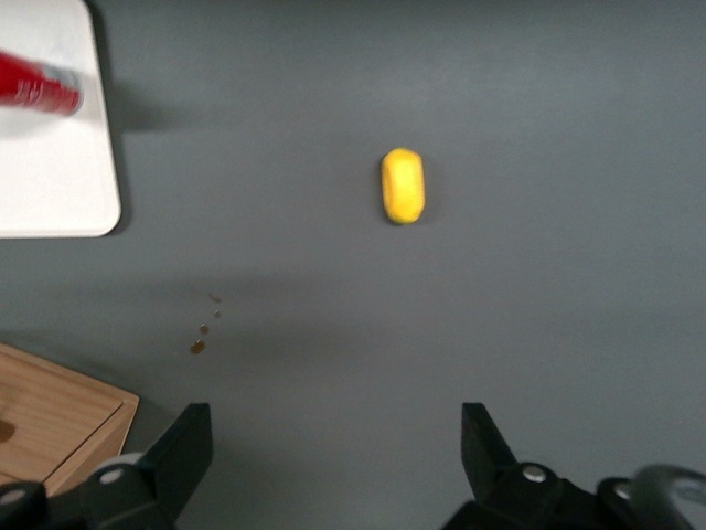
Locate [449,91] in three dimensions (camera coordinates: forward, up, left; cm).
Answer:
(47.5, 19.6, -10.2)

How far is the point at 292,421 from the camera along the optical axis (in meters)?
0.579

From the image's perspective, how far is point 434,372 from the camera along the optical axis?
562 mm

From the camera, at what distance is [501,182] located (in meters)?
0.501

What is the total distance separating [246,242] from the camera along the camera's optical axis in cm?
51.7

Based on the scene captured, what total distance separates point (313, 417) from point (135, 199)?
360 millimetres

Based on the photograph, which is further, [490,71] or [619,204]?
[619,204]

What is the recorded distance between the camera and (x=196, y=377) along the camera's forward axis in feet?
1.843

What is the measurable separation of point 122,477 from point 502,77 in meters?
0.504

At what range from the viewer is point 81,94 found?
473mm

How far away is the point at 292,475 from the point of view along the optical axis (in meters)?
0.600

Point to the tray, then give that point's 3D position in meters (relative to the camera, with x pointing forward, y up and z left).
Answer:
(55, 177), at (0.496, 0.104, 0.357)

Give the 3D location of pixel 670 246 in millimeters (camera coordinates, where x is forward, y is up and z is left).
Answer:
(521, 23, -386)

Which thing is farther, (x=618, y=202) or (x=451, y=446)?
(x=451, y=446)

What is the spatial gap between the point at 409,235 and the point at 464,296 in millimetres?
106

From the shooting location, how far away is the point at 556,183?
50.1 centimetres

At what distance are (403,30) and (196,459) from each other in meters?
0.468
